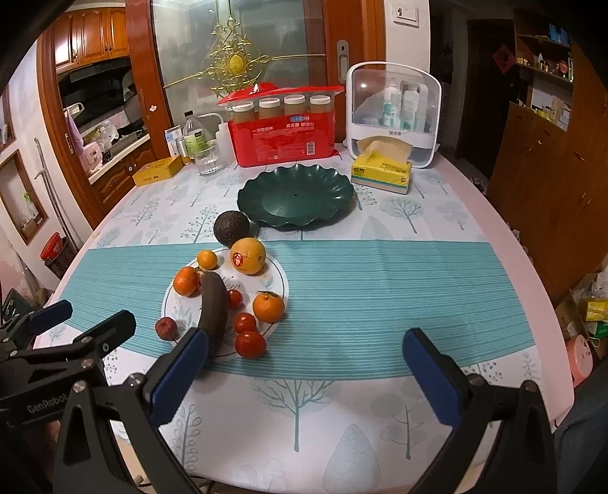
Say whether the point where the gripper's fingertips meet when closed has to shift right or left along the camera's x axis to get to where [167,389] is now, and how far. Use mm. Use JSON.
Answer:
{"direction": "left", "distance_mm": 54}

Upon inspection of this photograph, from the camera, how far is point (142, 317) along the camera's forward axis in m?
0.301

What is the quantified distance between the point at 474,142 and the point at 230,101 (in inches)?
116.96

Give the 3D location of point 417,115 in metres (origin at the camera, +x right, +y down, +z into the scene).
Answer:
(0.303, -0.394, 0.481)

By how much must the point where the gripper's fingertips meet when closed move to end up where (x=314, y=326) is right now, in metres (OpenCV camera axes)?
(0.010, 0.045, 0.157)

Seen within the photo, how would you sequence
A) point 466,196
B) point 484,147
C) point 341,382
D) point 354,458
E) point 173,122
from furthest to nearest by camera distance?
point 484,147
point 173,122
point 466,196
point 341,382
point 354,458

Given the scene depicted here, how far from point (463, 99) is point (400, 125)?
9.037 ft

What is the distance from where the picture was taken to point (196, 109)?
662mm

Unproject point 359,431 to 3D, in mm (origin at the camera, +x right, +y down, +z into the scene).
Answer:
(58, 179, 192)

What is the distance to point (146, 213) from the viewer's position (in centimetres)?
51.8

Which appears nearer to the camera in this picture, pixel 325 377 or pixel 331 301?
pixel 325 377

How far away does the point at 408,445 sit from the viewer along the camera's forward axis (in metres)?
0.171

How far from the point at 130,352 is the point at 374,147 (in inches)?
24.06

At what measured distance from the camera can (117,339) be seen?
0.101 meters

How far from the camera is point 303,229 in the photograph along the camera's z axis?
1.362 ft

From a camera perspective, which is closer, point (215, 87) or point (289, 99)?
point (289, 99)

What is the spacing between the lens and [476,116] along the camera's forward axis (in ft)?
5.895

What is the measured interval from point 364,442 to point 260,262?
273 mm

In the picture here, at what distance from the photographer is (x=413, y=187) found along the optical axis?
0.504 metres

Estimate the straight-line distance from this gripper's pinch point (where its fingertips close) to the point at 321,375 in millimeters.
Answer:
147

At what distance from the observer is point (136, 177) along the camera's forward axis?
2.117ft

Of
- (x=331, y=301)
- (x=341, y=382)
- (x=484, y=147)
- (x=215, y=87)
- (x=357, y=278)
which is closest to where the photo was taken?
(x=341, y=382)

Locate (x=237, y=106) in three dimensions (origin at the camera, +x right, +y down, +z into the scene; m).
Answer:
(-0.174, -0.398, 0.483)

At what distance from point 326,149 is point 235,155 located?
296 millimetres

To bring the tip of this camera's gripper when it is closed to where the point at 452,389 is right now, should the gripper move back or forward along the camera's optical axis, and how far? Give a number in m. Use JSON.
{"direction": "back", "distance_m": 0.067}

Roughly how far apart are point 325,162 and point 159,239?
1.561 ft

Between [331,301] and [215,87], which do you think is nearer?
[331,301]
